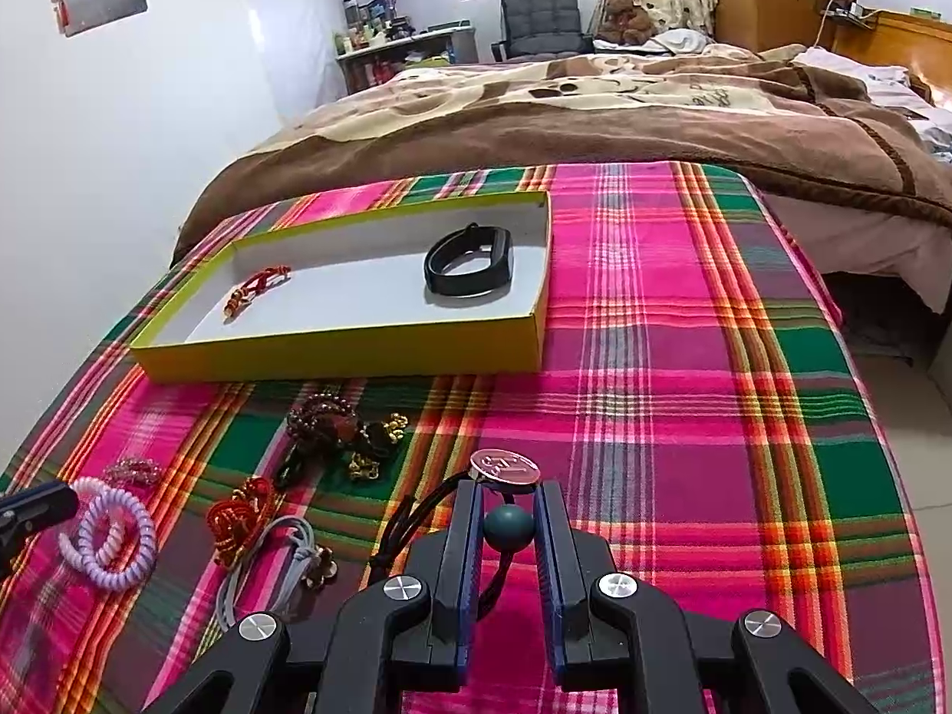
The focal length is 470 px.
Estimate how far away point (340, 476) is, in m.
0.196
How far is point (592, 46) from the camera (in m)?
2.103
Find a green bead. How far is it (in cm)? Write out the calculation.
Location: (508, 528)
Edges: (490, 546), (527, 510)
Apparent span = √((527 - 490)² + (546 - 510)²) = 52 px
Real span ≈ 1.3 cm
Distance = focal length · real span / apparent span = 470 · 1.3 / 52 = 11.8 cm
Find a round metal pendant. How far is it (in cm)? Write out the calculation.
Location: (496, 466)
Edges: (470, 461), (540, 473)
Apparent span = √((540 - 470)² + (473 - 461)²) = 71 px
Real span ≈ 1.9 cm
Distance = focal length · real span / apparent span = 470 · 1.9 / 71 = 12.6 cm
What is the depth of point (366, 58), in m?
2.303
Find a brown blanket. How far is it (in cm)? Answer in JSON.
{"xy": [803, 130], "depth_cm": 64.5}
